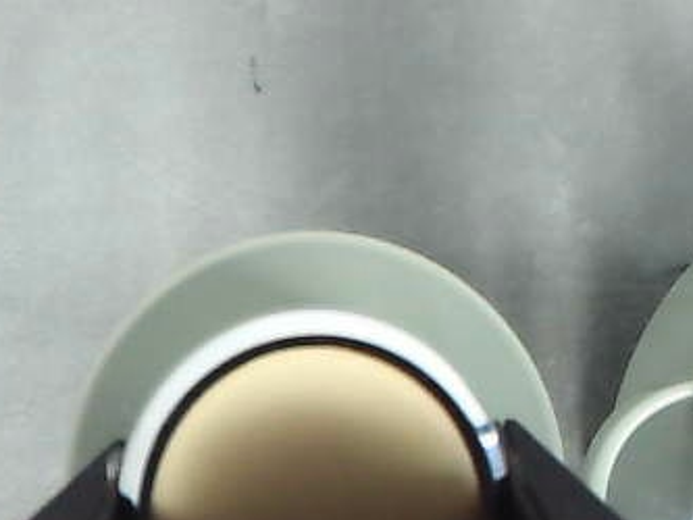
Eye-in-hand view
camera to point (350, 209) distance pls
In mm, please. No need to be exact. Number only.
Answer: 379
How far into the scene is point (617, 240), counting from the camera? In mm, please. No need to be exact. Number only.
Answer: 376
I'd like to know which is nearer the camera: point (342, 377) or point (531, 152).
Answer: point (342, 377)
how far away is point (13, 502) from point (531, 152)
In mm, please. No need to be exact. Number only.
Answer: 246
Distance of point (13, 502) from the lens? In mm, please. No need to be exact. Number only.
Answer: 368
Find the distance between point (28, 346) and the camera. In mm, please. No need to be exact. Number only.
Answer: 374
